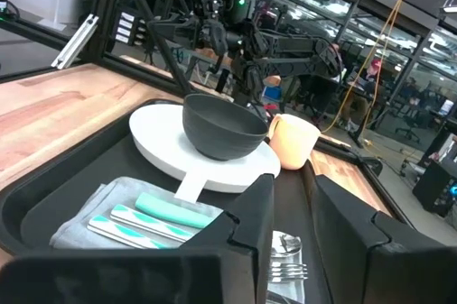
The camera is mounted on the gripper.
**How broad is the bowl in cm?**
approx. 12.5 cm

